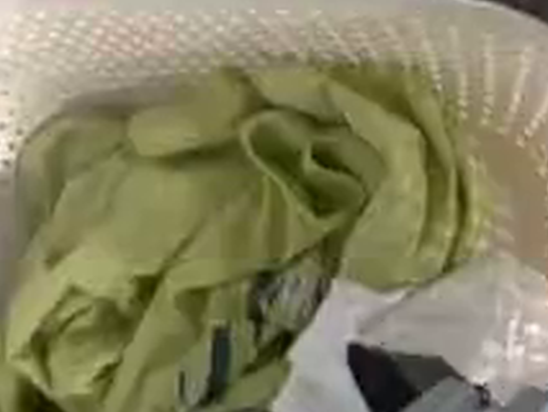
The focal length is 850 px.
Give the depth of the green clothes near (212, 243) relative to the camera. Answer in inches. No need to be exact.
Answer:
14 inches, roughly.
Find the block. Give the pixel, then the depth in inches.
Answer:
I can't tell, because I don't see any block.
What's the z-distance of the point at (294, 153) from the camera, in inches? No need to be exact.
Answer:
Roughly 14 inches from the viewpoint.
